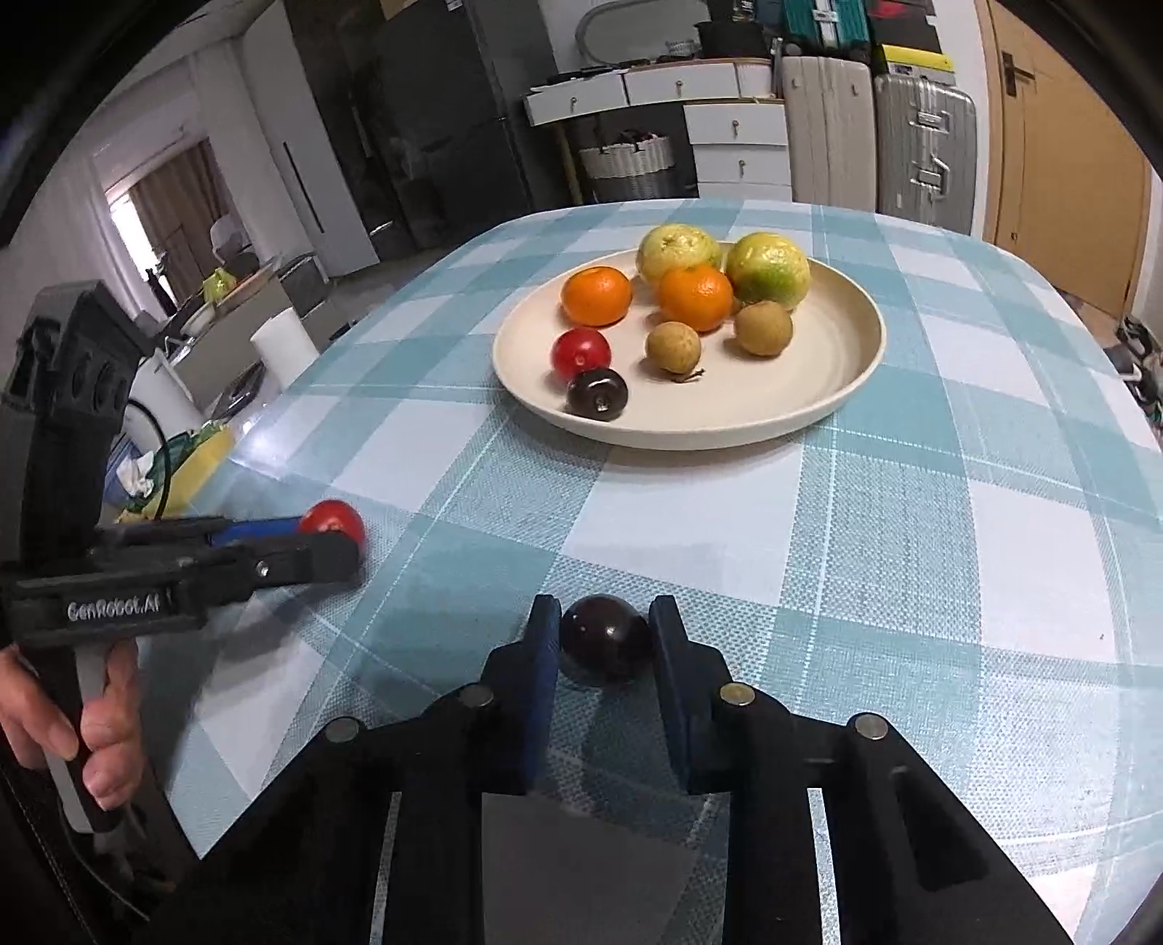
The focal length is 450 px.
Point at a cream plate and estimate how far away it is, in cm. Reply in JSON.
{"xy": [745, 398], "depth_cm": 18.5}
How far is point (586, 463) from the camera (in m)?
0.184
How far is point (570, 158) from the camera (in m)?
1.480
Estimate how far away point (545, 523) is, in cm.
16.9
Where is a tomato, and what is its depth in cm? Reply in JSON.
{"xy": [583, 349], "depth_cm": 19.2}
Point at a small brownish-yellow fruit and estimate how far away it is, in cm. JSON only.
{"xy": [765, 323], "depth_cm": 18.4}
